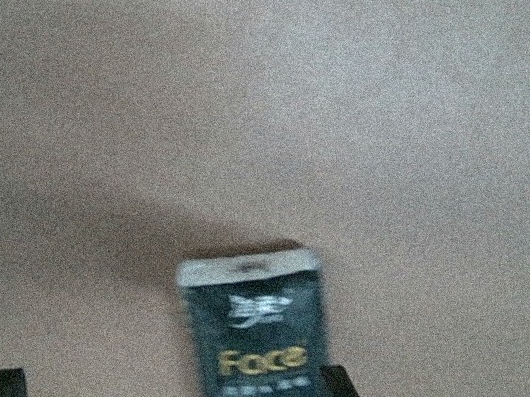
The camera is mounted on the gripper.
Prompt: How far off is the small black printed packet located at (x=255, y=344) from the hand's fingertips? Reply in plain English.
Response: Around 4.3cm to the small black printed packet located at (x=255, y=344).

